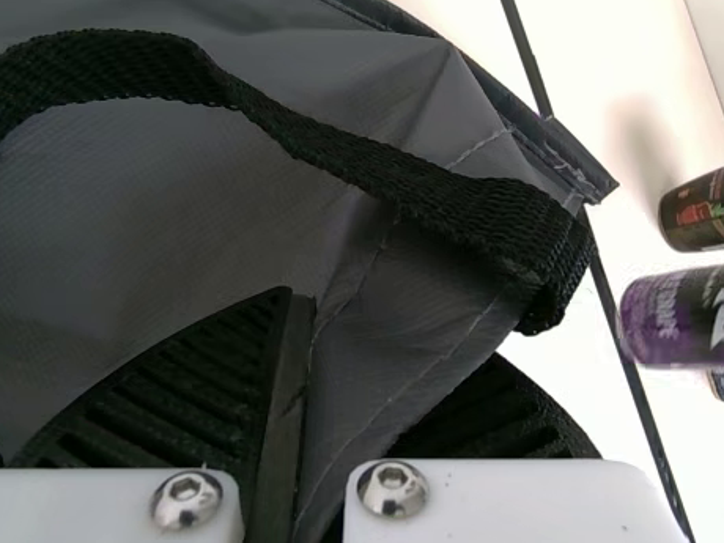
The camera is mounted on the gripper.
Query: Is it the spot at x=7, y=266 or the spot at x=348, y=107 that's closer to the camera?
Result: the spot at x=7, y=266
Query: What's the z-distance of the spot at x=216, y=30 from the camera?
Result: approximately 324 mm
Query: Find the real distance, not the image one, between the spot at x=216, y=30 and the spot at x=7, y=266.
Result: approximately 162 mm
Query: Find the distance between the spot at x=548, y=73 and the camera.
Result: approximately 525 mm
Query: Tell me if the spot at x=570, y=71 is beyond 900 mm from the camera. True or false?
Result: false
